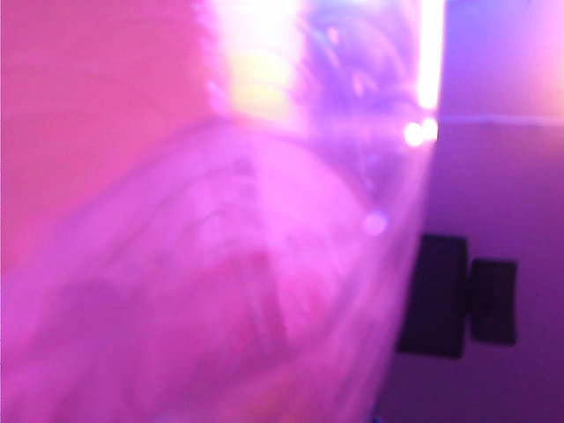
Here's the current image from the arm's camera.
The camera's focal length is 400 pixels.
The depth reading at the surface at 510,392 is 1.6 m.
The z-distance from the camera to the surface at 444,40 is 1.5 m.
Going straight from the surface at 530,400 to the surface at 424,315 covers 0.5 m.
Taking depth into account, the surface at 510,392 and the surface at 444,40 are 1.4 m apart.
